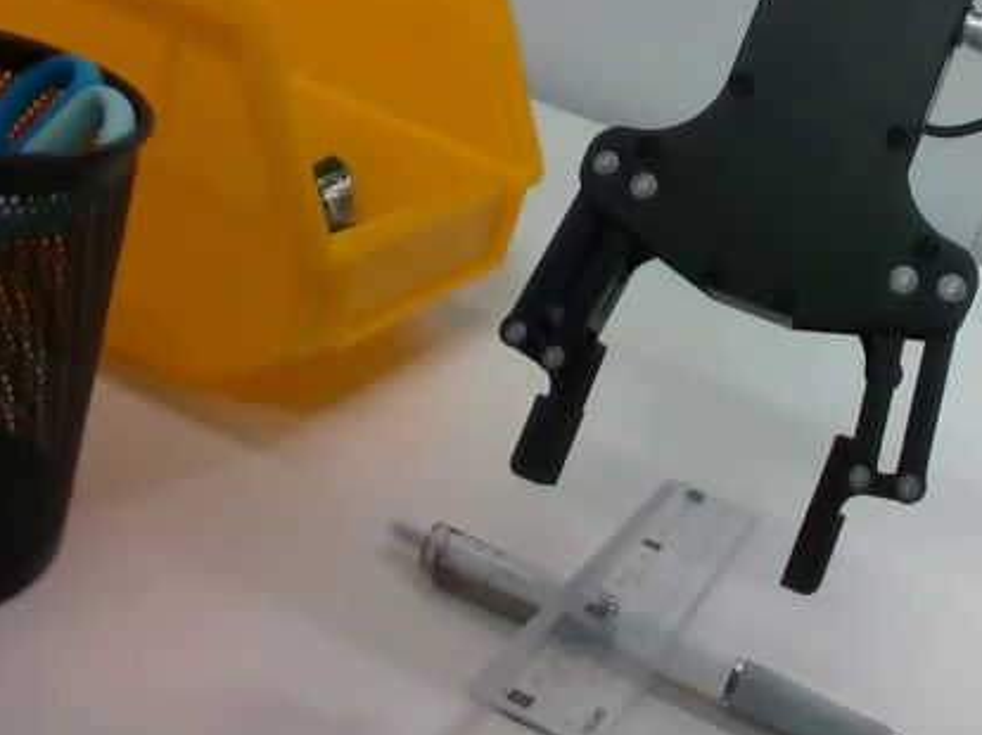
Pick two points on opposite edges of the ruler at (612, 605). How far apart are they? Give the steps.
Real size ≈ 3.1 cm
Edges: (574, 577), (667, 646)
Size in the image = √((667 - 574)² + (646 - 577)²) = 116 px
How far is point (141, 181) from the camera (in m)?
0.394
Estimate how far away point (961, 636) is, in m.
0.420
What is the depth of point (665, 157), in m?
0.301
